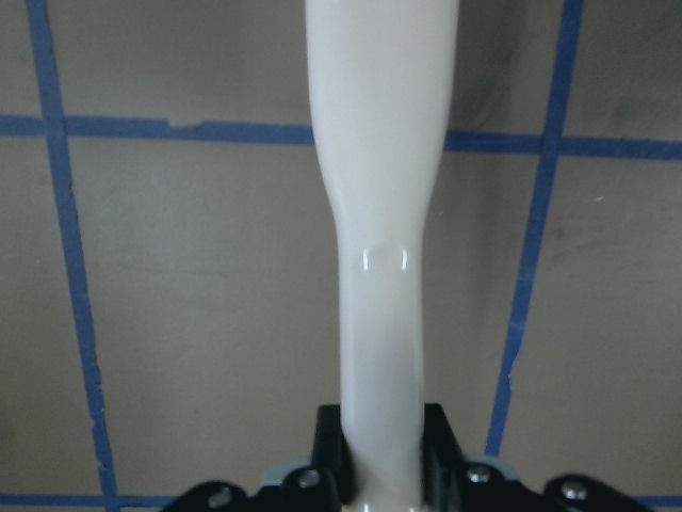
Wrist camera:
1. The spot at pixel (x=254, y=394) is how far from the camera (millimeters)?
297 millimeters.
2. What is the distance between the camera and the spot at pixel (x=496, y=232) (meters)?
0.266 meters.
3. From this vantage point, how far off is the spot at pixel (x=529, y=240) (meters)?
0.269 meters.
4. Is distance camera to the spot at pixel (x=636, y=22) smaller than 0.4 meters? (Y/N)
Y.
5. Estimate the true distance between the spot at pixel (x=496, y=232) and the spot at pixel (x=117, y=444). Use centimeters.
26.2 centimeters.
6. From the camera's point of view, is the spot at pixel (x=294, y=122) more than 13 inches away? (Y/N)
N.
